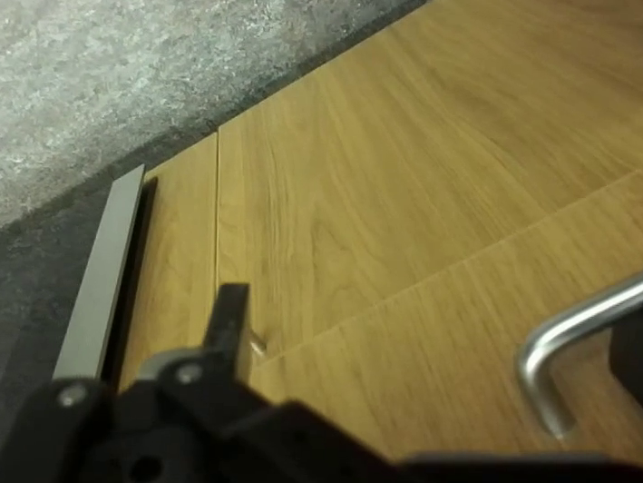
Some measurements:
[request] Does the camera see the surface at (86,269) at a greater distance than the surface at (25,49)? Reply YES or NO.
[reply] NO
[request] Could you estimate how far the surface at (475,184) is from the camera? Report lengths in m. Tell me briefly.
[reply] The depth at the surface at (475,184) is 0.459 metres.
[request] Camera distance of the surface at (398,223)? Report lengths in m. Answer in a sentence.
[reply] The surface at (398,223) lies at roughly 0.471 metres from the camera.
